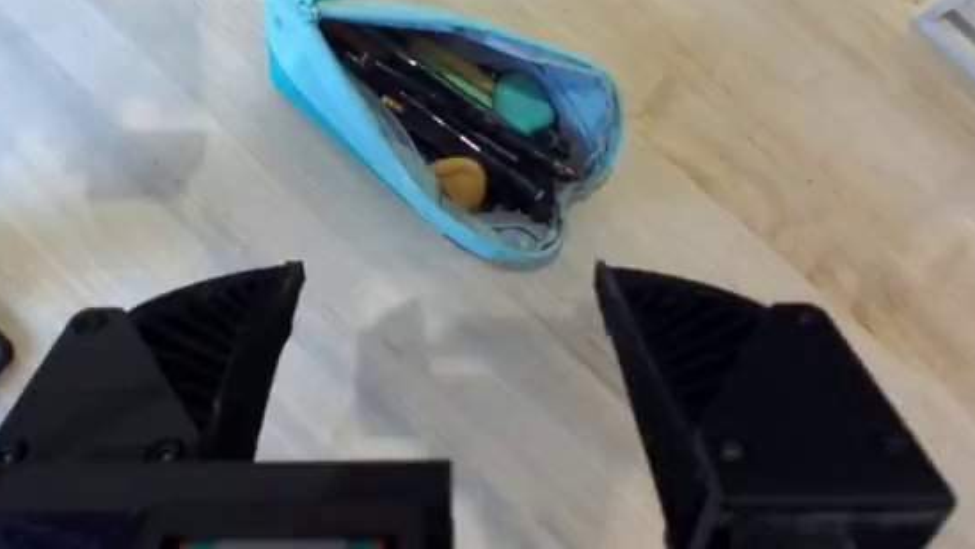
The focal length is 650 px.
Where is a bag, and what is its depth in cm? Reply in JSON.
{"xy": [499, 235], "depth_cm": 35.7}
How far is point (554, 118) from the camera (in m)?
0.404
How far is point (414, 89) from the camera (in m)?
0.396
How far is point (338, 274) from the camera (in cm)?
42.5
